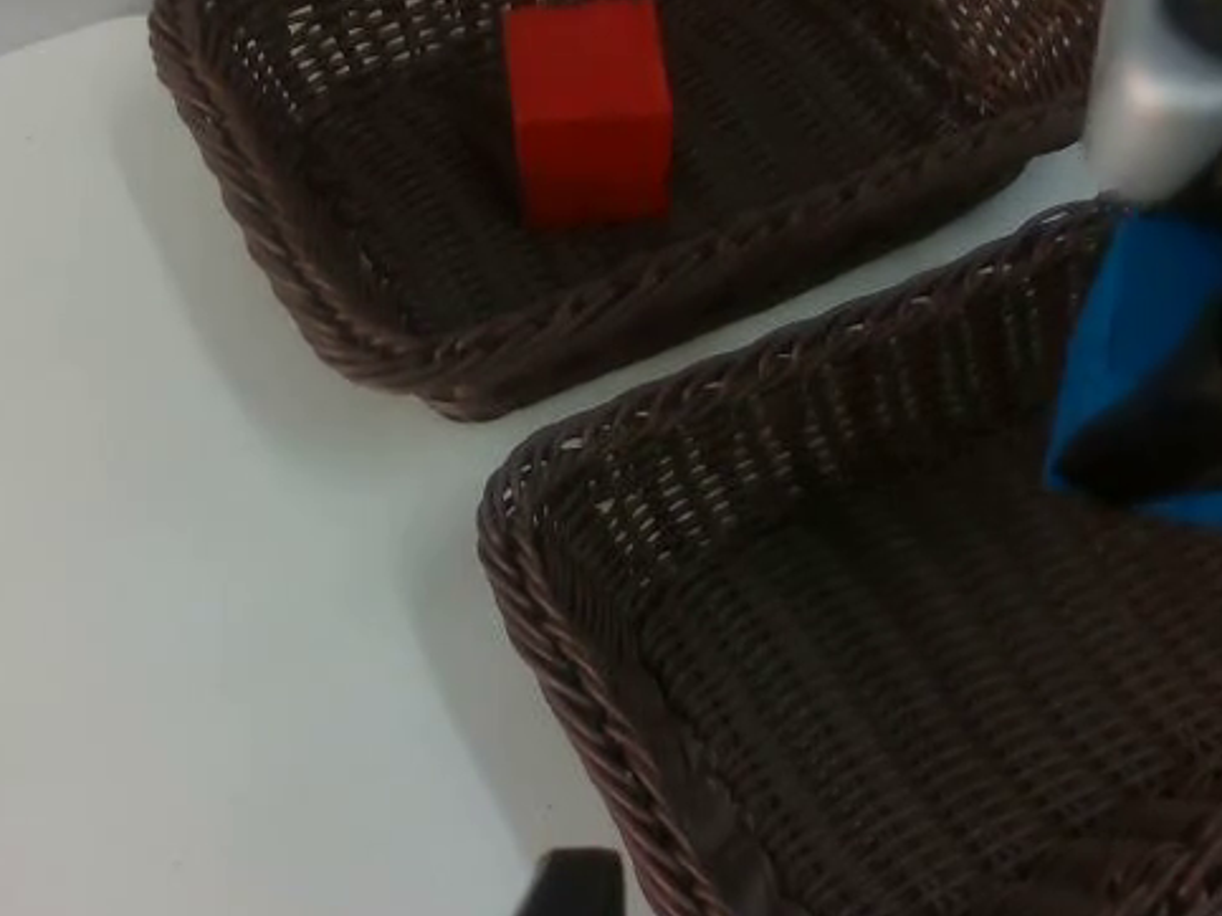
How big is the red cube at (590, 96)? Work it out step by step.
True size ≈ 6.8 cm
Edges: (581, 2), (603, 219)
Size in pixels = √((603 - 581)² + (219 - 2)²) = 218 px
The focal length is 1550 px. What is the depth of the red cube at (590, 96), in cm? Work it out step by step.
Distance from the camera = focal length × true size / size in pixels = 1550 × 6.8 / 218 = 48.3 cm
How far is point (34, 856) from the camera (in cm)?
43.3
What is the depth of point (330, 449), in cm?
50.1
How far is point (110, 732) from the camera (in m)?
0.45
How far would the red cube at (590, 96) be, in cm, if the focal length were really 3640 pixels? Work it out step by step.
Distance from the camera = focal length × true size / size in pixels = 3640 × 6.8 / 218 = 113.5 cm
